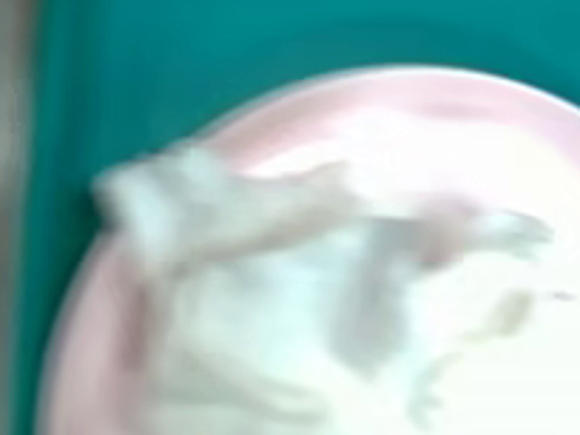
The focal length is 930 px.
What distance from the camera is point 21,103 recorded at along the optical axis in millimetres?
232

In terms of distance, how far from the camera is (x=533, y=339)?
0.26 m

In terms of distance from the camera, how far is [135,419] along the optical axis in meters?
0.23

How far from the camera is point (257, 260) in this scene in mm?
224

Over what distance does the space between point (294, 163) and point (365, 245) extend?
0.03 m

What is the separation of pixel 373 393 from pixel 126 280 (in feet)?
0.21

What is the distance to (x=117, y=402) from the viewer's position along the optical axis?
0.23 metres

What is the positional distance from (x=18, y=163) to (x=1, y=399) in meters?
0.06

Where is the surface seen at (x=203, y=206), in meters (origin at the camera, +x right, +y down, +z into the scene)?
(-0.022, -0.003, 0.225)

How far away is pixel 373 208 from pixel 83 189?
0.08 meters

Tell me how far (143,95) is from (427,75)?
0.241ft

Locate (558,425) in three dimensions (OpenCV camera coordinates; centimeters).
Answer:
(7.3, 5.8, 26.3)

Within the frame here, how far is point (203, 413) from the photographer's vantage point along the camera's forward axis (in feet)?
0.74

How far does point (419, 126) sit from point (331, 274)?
48mm

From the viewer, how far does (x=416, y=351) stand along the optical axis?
227mm

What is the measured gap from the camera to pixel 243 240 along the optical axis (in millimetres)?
230

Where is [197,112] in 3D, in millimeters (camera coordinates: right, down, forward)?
(-25, -28, 247)

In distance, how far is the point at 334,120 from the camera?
0.23 m
